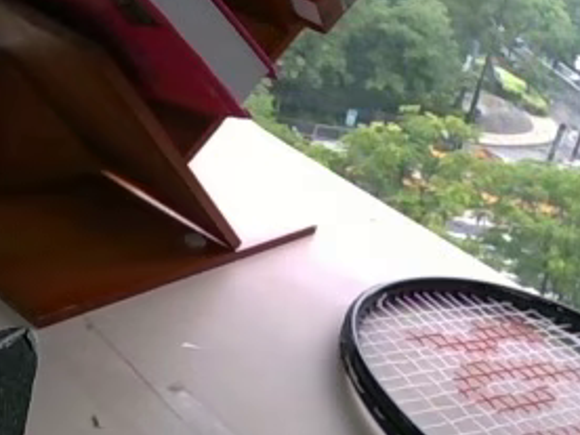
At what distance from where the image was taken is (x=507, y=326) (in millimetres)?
572

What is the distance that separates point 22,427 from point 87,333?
1.312 ft

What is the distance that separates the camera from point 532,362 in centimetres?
53.3

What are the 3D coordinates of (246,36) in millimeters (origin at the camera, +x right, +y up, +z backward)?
(-23, 97, -447)

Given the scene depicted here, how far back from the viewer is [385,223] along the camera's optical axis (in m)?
0.72

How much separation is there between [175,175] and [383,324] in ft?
0.55

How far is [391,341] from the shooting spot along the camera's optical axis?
1.720 ft

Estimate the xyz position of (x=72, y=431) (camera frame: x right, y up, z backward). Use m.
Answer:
(-0.109, -0.108, -0.405)

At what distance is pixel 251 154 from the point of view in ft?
2.64

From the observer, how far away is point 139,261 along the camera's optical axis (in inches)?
22.10

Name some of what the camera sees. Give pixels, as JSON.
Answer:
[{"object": "wooden bookshelf", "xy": [101, 164]}]

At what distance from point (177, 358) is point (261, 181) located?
0.966ft

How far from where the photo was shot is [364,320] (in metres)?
0.54

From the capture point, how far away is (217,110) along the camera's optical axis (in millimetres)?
477

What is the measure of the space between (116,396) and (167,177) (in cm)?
17.2
